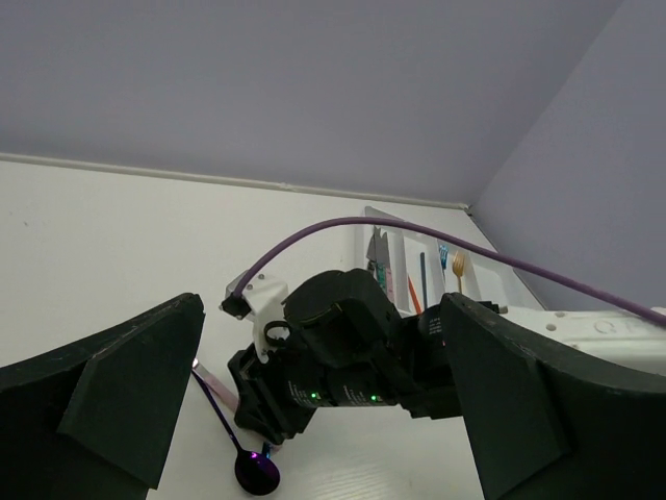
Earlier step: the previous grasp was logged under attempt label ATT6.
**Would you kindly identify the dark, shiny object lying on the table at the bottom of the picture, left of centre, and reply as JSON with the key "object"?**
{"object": "spoon"}

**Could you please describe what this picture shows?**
A black and white robot arm reaches over a white table, with a white divided tray of utensils behind it and dark gripper jaws at either side of the view.

**Which has the larger distance to the camera, pixel (199, 459) or pixel (393, 432)?**
pixel (393, 432)

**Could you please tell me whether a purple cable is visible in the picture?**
Yes, a purple cable is visible.

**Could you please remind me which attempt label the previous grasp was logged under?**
Attempt label ATT6.

